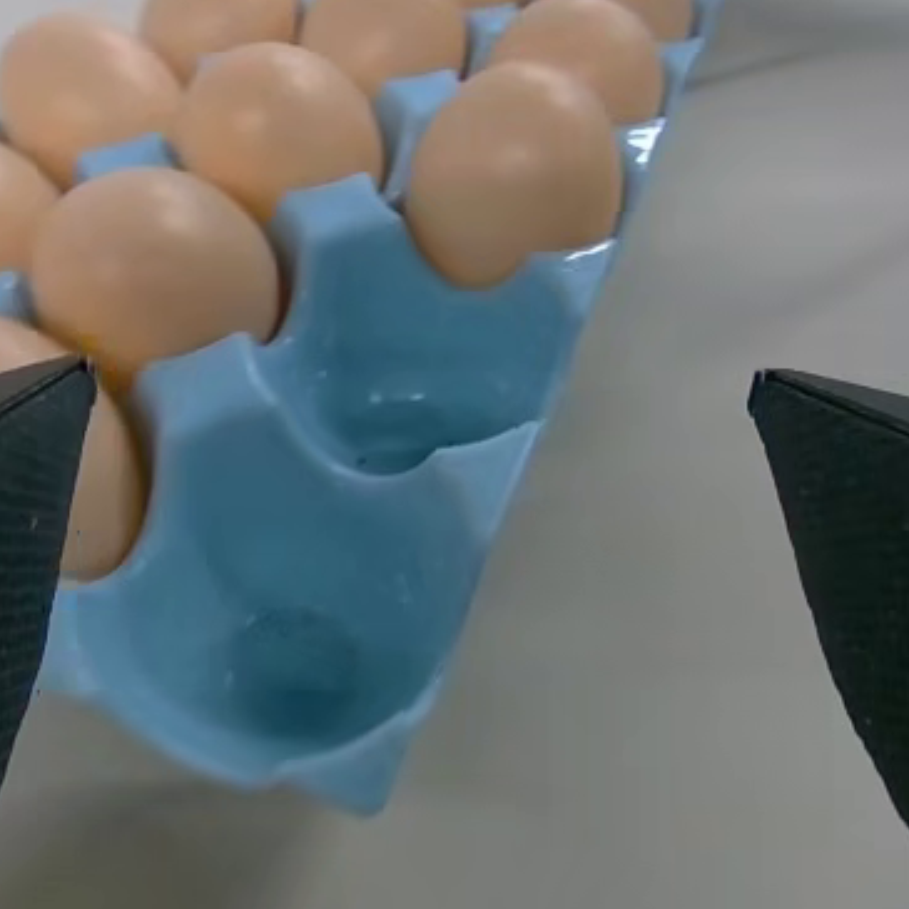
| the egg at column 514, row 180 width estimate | 4cm |
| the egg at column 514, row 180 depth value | 18cm |
